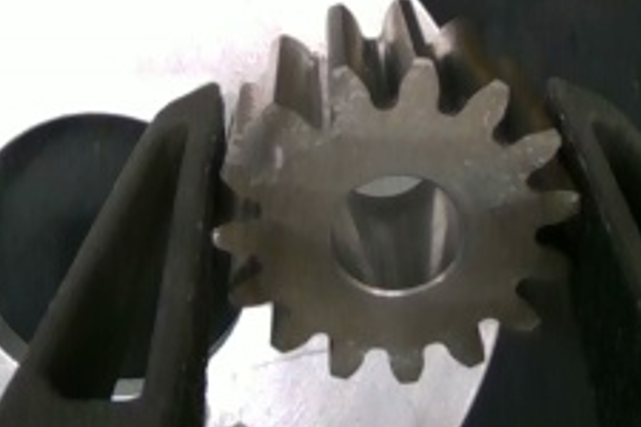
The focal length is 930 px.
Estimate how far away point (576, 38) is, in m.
0.16
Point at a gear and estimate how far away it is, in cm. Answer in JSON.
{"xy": [354, 132], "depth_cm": 9.8}
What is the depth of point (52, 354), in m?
0.08
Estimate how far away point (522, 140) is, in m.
0.10
